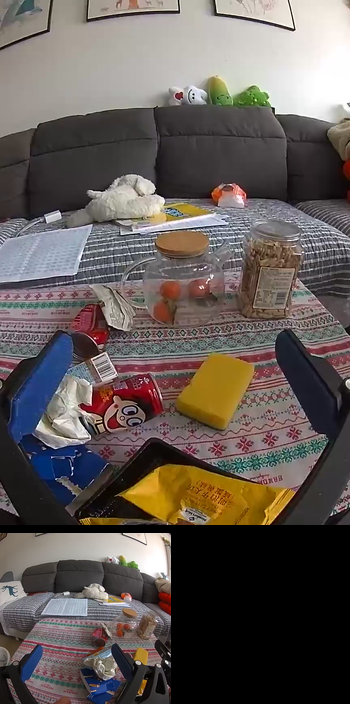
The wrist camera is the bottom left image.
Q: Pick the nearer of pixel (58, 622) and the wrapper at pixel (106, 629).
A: Looks like the wrapper at pixel (106, 629).
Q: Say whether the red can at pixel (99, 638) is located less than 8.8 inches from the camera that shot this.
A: No.
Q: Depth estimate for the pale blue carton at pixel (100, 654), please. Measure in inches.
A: About 9.4 inches.
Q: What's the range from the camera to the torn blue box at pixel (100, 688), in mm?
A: 150 millimetres, roughly.
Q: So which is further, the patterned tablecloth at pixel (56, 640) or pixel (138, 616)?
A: Pixel (138, 616) lies farther out.
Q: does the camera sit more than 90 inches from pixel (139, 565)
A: No.
